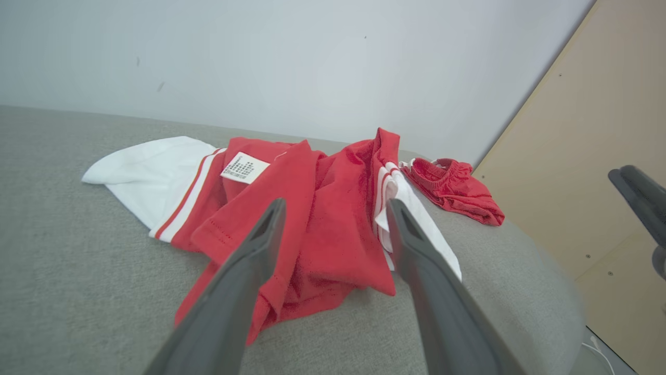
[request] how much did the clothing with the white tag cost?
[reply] i can't tell its price from the photo.
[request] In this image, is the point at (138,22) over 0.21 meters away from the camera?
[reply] Yep.
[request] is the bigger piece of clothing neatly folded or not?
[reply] no, it's crumpled
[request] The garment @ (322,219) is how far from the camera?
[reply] 0.185 meters.
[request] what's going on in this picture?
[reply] a rumpled red garment with white sleeves lies on a grey surface in front of two dark gripper fingers, with a smaller red piece of clothing behind it.
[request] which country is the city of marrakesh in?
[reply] marrakesh is in morocco.
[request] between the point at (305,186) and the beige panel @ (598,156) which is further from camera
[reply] The beige panel @ (598,156).
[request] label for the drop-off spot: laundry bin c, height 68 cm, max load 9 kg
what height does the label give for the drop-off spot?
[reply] the label gives a height of 68 cm.
